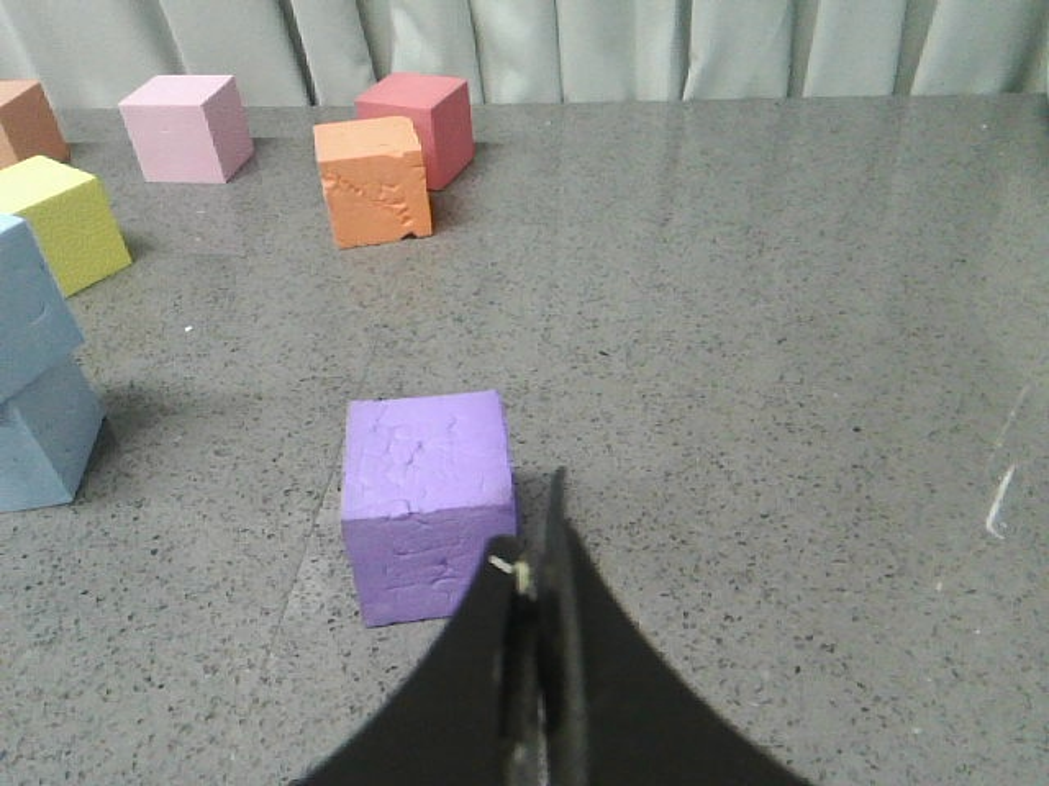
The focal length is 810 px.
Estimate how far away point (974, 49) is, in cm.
66.5
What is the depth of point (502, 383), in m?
0.408
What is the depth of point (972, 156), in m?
0.590
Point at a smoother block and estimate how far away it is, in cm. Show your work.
Pixel: (435, 102)
Opposite edges: (388, 76), (472, 159)
Apparent size = √((472 - 388)² + (159 - 76)²) = 118 px
Actual size ≈ 8.3 cm
Distance = focal length · actual size / apparent size = 810 · 8.3 / 118 = 57.0 cm
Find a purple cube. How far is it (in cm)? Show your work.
Pixel: (428, 483)
Opposite edges: (415, 398), (440, 616)
Apparent size = √((440 - 415)² + (616 - 398)²) = 219 px
Actual size ≈ 8.1 cm
Distance = focal length · actual size / apparent size = 810 · 8.1 / 219 = 30.0 cm
